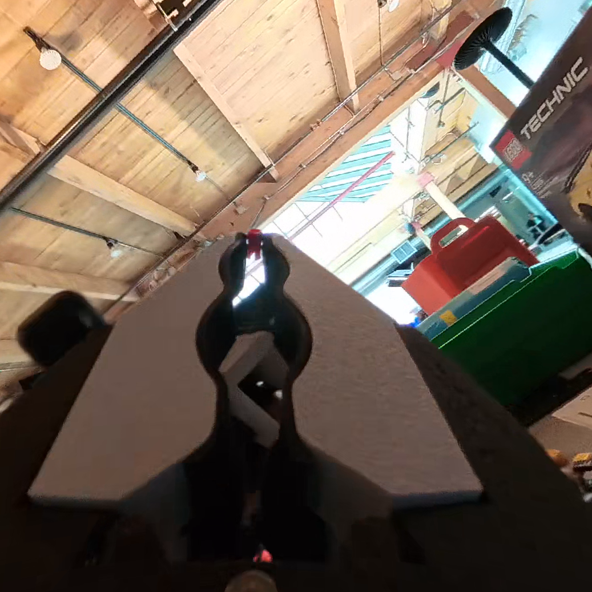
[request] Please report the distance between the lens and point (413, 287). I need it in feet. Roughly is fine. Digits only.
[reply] 6
